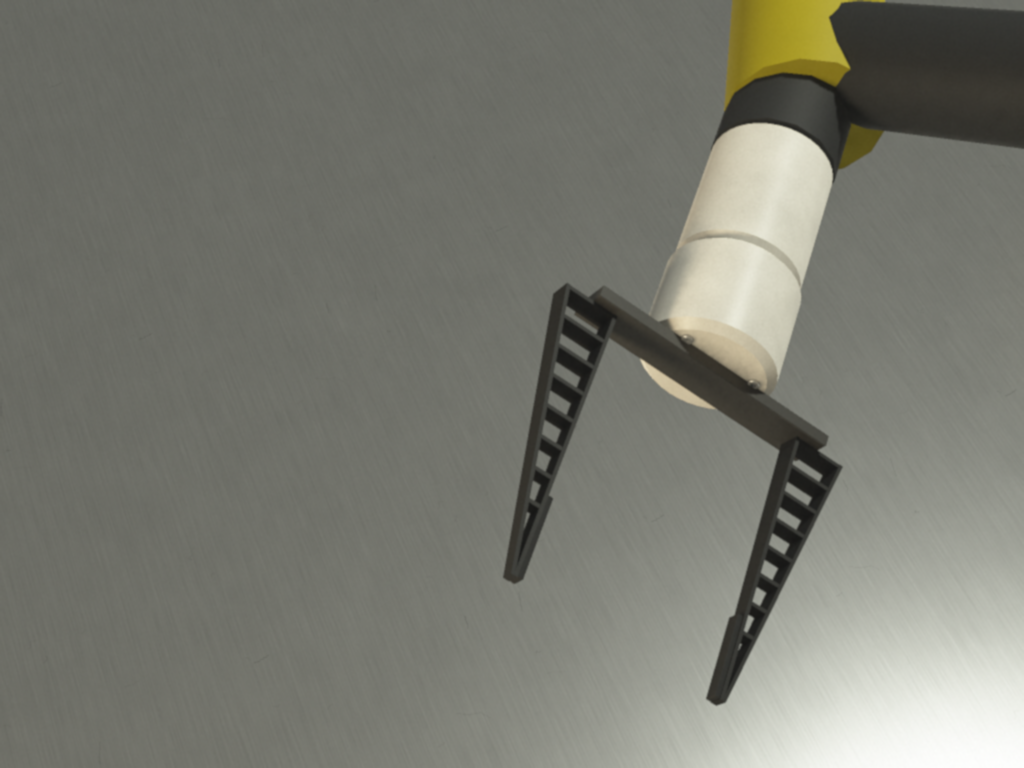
Let me know how far beyond the spot at [817, 58] the spot at [921, 196] sits along the viewing direction.
3.5 feet, approximately.
Please report the distance between the lens and the spot at [806, 533].
2.2 feet from the camera.
Which one is more in the foreground, the spot at [39, 298] or the spot at [651, 329]?
The spot at [651, 329] is closer.
